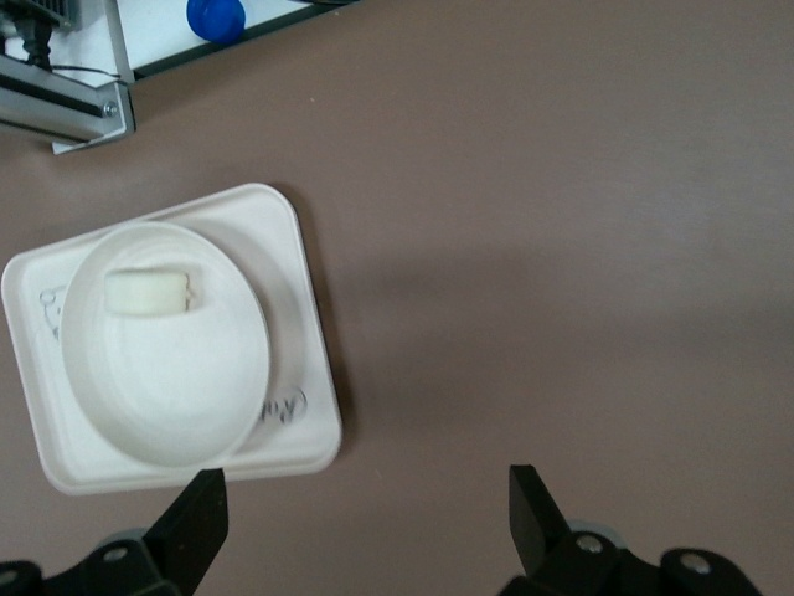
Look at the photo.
**For a two-finger grasp, how wide is the bun?
(1) 3.4 cm
(2) 1.8 cm
(3) 0.5 cm
(4) 1.0 cm**
(1)

**What's the depth of the bun in this frame?
(1) 37.4 cm
(2) 21.9 cm**
(1)

**What is the direct line distance between the tray seen at (304, 373) and the plate seen at (161, 397)?
(1) 9.0 cm
(2) 14.0 cm**
(2)

